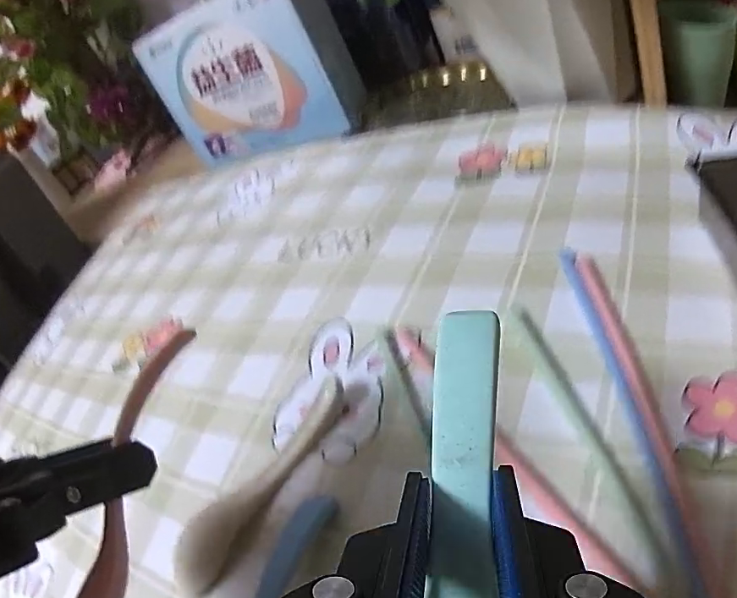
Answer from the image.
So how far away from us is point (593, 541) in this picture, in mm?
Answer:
About 179 millimeters.
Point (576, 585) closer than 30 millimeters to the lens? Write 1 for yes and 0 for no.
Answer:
0
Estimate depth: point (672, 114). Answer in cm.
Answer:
I'd say 34.8 centimeters.
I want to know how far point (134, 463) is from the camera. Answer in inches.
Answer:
It's 7.0 inches away.
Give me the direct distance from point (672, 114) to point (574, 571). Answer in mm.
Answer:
The distance is about 392 millimeters.
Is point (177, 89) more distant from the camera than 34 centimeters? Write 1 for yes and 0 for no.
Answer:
1
